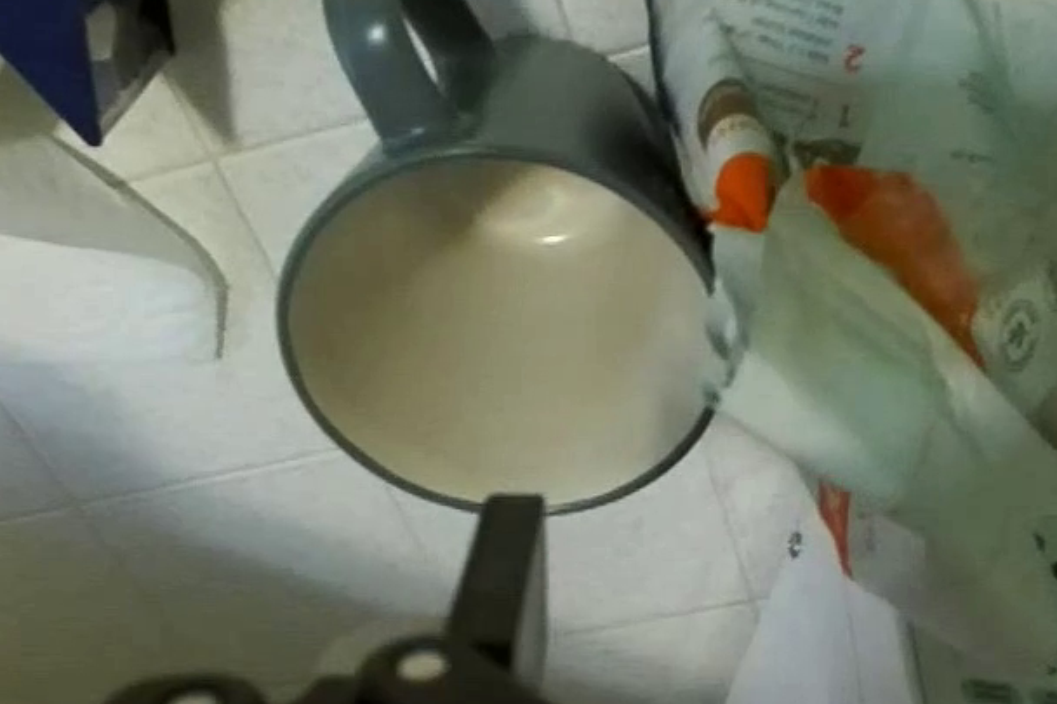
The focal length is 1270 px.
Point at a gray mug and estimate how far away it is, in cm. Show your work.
Position in the image: (505, 303)
Edge pixels: (476, 507), (546, 36)
Span in pixels = √((546 - 476)² + (507 - 36)²) = 476 px
Actual span ≈ 12.0 cm
Depth = focal length × actual span / span in pixels = 1270 × 12.0 / 476 = 32.0 cm
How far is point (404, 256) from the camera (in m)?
0.314
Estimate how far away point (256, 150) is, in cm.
35.8
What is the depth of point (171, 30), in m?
0.333
